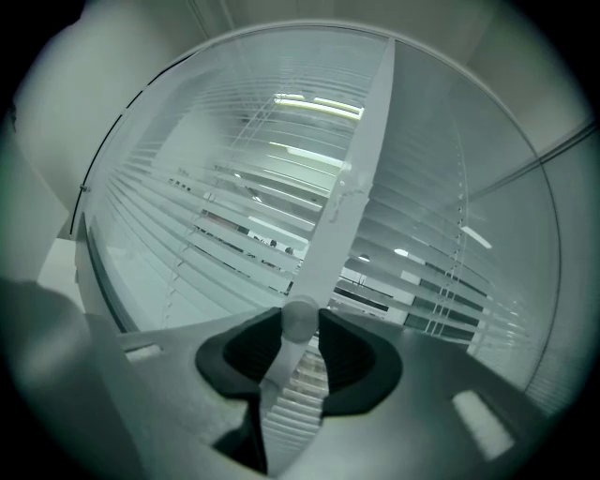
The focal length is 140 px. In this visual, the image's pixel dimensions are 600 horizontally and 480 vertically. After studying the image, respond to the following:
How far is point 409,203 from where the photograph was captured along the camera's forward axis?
0.459 feet

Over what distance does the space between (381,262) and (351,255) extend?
0.033 meters

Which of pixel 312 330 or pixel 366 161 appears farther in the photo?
pixel 366 161

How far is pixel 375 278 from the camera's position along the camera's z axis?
131mm

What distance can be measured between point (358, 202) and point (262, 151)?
0.158 m

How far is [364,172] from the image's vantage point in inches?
5.07

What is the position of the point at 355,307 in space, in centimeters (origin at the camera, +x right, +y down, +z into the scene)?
(5.5, 6.9, 12.8)

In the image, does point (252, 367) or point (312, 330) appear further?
point (312, 330)

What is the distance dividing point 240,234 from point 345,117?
23.5 cm

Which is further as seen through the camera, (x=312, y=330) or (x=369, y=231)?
(x=369, y=231)

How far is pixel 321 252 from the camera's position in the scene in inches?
4.61

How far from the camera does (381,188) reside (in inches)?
5.69

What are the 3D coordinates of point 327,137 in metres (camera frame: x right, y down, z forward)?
(0.038, -0.146, 0.176)

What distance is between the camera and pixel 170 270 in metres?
0.160

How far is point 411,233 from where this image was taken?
0.442ft

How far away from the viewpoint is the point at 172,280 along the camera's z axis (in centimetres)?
15.7

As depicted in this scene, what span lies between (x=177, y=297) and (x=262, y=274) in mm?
136

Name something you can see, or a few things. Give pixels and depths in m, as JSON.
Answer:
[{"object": "translucent blind wand", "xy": [297, 320], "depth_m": 0.099}]
